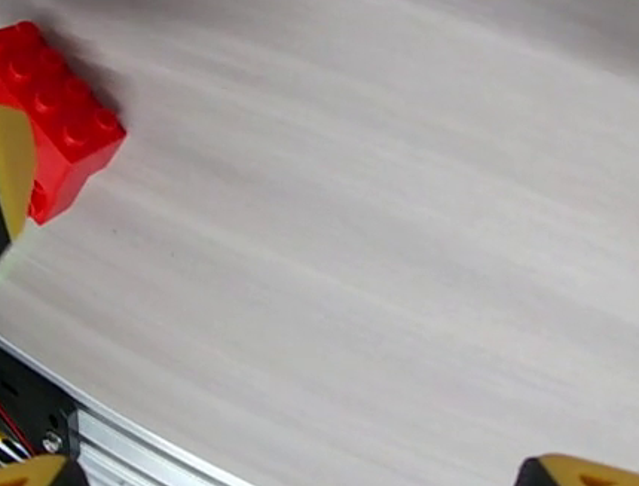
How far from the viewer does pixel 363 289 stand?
0.206 metres

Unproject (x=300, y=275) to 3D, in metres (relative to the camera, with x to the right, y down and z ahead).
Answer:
(-0.006, 0.011, 0.213)

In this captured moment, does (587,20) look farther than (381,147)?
No

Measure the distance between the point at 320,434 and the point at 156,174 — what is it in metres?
0.121

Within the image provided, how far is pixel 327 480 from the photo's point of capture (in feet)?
0.847

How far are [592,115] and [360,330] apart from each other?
10.6 cm

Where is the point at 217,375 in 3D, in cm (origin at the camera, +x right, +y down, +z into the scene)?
(-4.2, 5.5, 25.2)

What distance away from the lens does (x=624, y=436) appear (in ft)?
0.640

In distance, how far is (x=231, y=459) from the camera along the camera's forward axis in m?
0.277

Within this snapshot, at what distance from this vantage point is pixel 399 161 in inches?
7.14

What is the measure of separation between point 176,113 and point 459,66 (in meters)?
0.095

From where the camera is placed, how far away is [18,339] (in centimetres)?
30.4

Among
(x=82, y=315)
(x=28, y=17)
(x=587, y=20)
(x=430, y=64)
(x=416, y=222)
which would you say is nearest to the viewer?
(x=587, y=20)

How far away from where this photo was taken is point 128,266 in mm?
244

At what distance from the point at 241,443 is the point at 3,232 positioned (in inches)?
6.44

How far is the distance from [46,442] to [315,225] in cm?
22.1

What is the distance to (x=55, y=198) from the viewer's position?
205 mm

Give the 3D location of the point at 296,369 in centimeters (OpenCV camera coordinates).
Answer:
(-0.9, 4.8, 23.4)

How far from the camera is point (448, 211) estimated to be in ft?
0.600

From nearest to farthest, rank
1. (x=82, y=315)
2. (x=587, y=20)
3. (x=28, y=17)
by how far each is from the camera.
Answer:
1. (x=587, y=20)
2. (x=28, y=17)
3. (x=82, y=315)

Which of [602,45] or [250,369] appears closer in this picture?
[602,45]

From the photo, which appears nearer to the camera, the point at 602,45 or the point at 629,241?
the point at 602,45

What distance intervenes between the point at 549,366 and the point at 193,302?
0.435 feet
